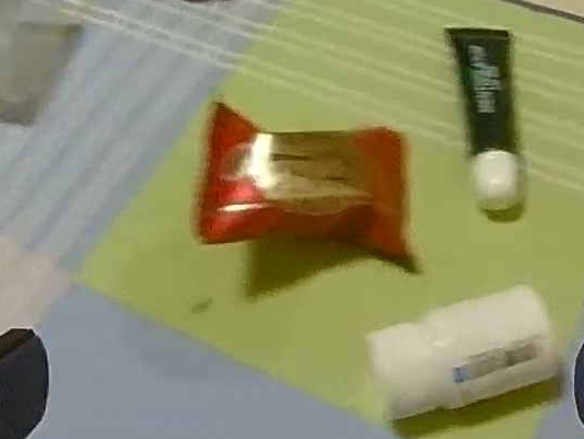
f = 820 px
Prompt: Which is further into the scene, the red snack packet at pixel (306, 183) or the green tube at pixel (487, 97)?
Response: green tube

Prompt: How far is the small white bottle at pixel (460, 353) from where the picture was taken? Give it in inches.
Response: 7.9

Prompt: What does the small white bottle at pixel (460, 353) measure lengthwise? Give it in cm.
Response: 4.9

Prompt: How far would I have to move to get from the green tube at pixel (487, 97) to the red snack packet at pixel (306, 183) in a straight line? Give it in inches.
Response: 3.0

